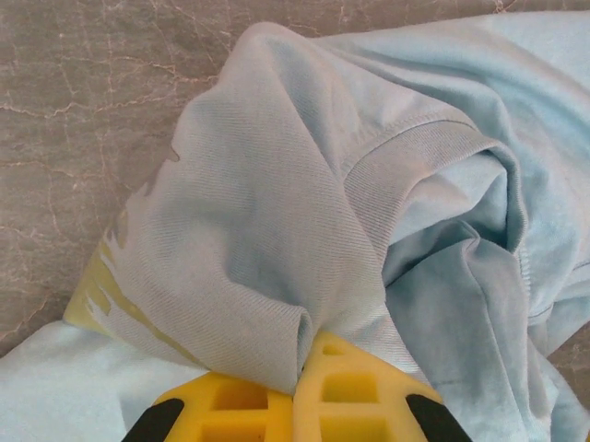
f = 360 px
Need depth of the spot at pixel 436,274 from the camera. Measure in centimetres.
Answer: about 14.4 cm
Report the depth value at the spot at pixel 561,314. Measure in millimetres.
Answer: about 203 mm
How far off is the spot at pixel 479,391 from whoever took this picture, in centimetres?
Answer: about 12.1 cm
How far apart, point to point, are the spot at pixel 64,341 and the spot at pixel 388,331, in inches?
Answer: about 5.7 in
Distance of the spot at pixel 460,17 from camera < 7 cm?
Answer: no
